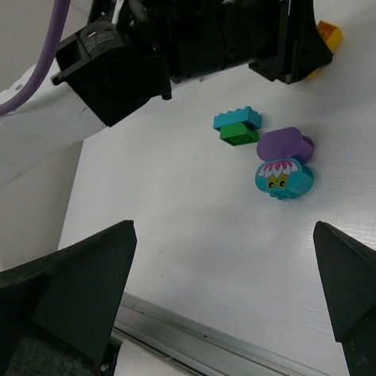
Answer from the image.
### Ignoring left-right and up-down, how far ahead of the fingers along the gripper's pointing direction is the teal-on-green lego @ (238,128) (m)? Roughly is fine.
0.25 meters

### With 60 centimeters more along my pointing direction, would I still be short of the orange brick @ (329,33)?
No

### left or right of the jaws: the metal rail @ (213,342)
Left

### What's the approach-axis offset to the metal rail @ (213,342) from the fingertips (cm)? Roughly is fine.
3 centimeters

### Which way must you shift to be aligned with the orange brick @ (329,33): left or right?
Right

